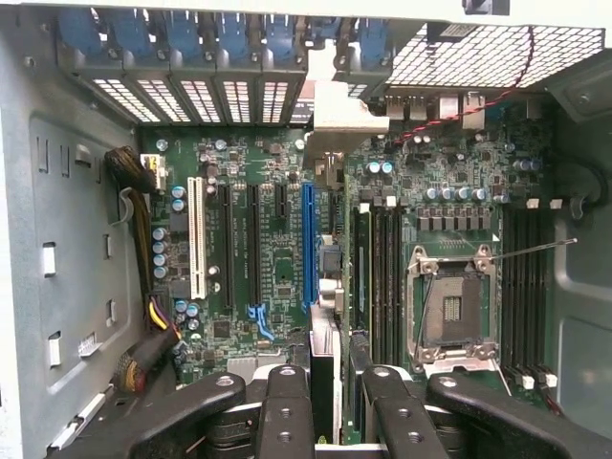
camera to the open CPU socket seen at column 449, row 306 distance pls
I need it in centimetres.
About 30.1 cm
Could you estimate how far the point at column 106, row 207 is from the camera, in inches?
About 8.5 in
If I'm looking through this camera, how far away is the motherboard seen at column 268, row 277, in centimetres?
About 28.3 cm
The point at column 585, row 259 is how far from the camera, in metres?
About 0.288 m
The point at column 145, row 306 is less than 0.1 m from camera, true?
No
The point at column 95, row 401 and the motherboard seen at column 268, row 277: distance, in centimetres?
About 13.4 cm
